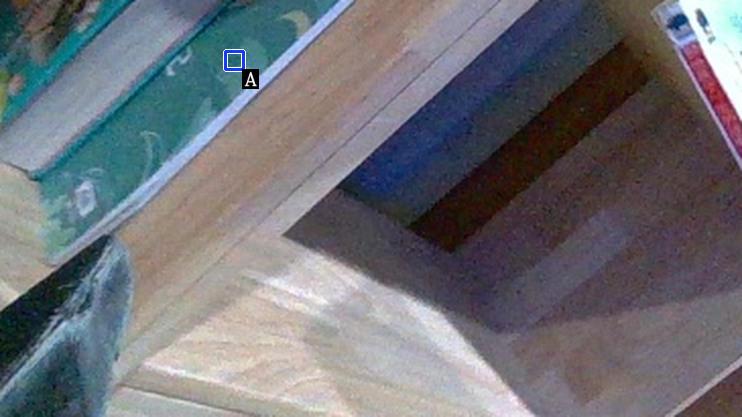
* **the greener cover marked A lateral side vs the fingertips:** left
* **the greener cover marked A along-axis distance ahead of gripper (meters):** 0.27
